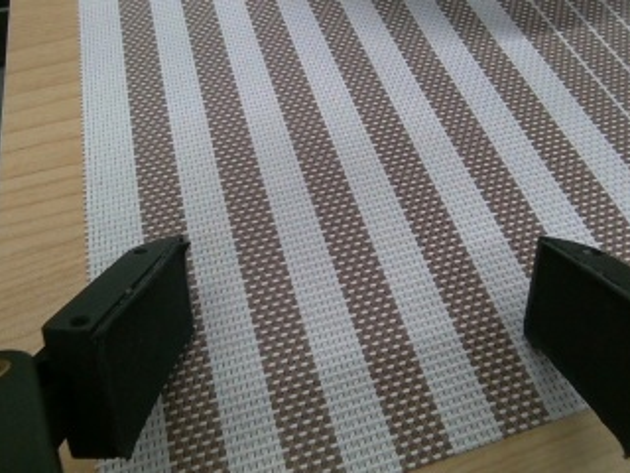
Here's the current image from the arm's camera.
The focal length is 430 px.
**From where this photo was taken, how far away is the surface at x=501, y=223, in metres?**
I'd say 0.113 metres.

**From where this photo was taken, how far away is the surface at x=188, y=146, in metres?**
I'd say 0.126 metres.

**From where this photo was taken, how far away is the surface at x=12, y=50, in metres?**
I'd say 0.149 metres.

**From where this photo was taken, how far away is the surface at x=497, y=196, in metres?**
I'd say 0.117 metres.

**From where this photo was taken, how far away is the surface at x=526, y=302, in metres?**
I'd say 0.102 metres.

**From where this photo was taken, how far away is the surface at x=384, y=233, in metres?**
I'd say 0.112 metres.

